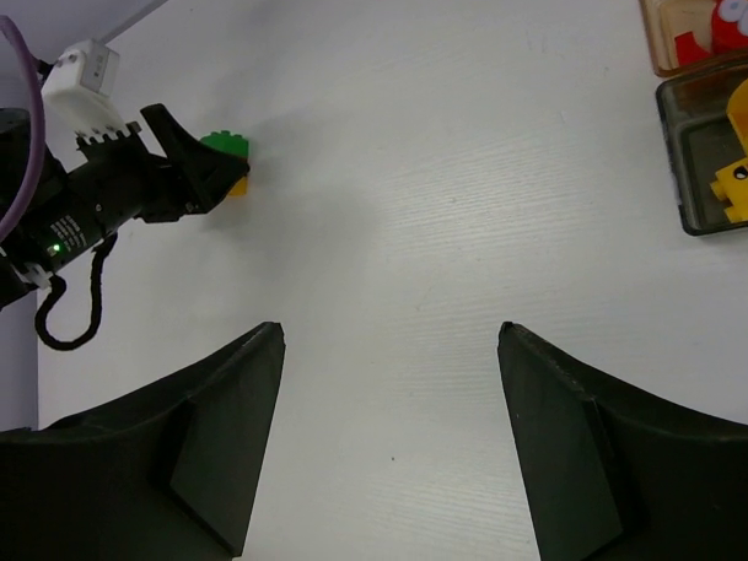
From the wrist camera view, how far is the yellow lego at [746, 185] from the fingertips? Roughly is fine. 22 cm
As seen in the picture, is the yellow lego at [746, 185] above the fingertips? yes
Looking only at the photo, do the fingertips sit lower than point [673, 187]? yes
